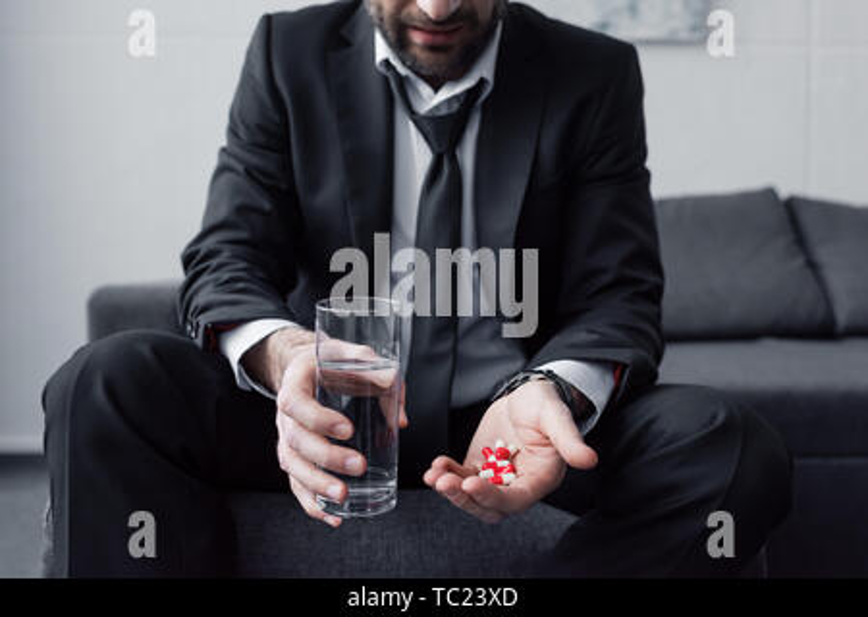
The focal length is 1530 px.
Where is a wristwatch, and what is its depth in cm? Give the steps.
Location: (562, 388)
Edges: (510, 378), (593, 405)
Size in the image = sqrt((593 - 510)^2 + (405 - 378)^2) = 87 px
True size: about 7.8 cm
Distance from the camera = focal length * true size / size in the image = 1530 * 7.8 / 87 = 137.2 cm
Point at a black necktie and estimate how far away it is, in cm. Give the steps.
Location: (434, 328)
Edges: (415, 482), (465, 93)
Size in the image = sqrt((465 - 415)^2 + (482 - 93)^2) = 392 px
True size: about 38.4 cm
Distance from the camera = focal length * true size / size in the image = 1530 * 38.4 / 392 = 149.9 cm
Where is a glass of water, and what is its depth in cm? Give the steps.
Location: (361, 394)
Edges: (355, 297), (371, 515)
Size in the image = sqrt((371 - 355)^2 + (515 - 297)^2) = 219 px
True size: about 17.6 cm
Distance from the camera = focal length * true size / size in the image = 1530 * 17.6 / 219 = 123.0 cm
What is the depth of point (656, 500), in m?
1.31
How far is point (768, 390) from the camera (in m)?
1.92
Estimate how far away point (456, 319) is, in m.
1.51
